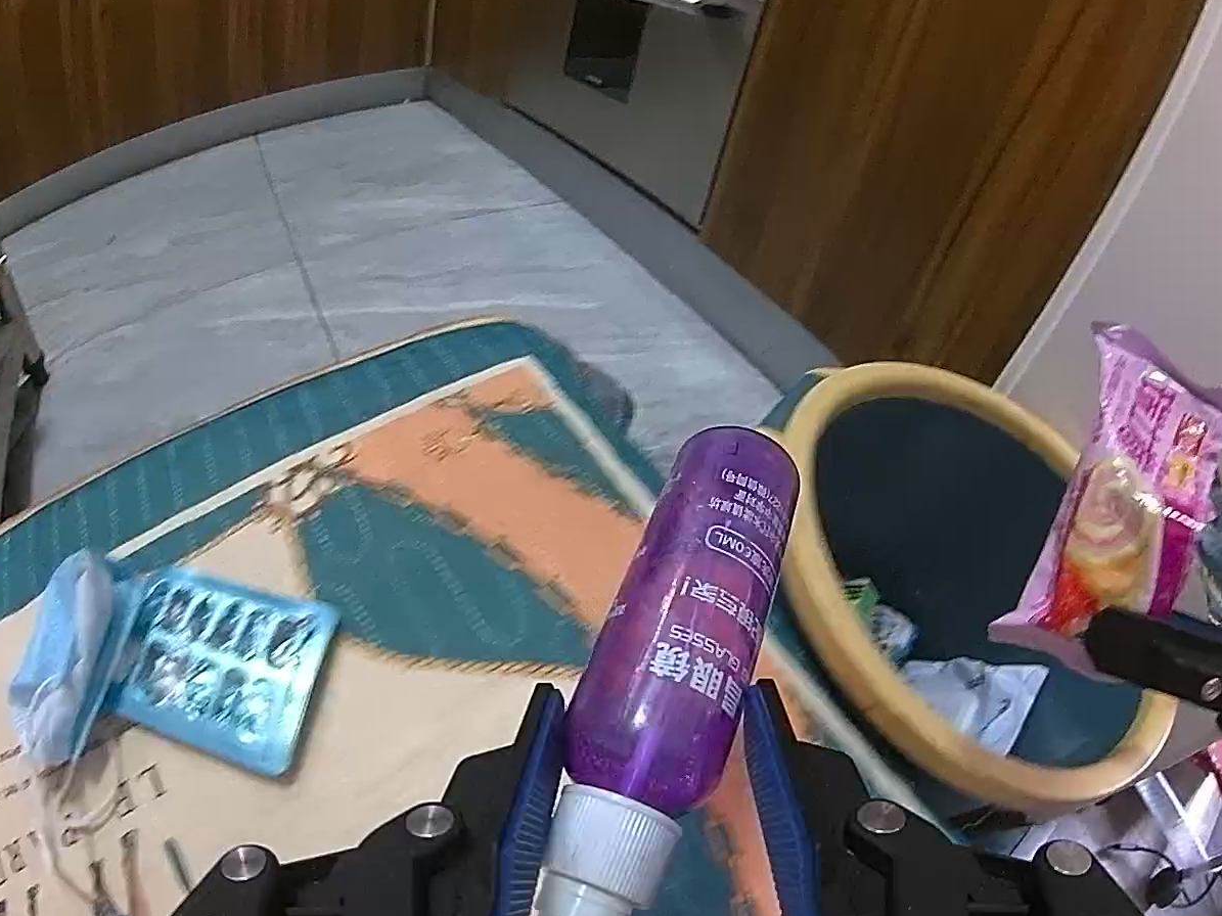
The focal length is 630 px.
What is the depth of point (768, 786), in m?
0.095
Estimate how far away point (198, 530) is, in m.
0.223
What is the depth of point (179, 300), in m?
0.638
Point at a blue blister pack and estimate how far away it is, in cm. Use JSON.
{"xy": [217, 661], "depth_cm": 18.8}
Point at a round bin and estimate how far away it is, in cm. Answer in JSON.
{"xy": [933, 486], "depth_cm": 38.6}
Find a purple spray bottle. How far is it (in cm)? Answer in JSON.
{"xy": [654, 712], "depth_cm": 10.3}
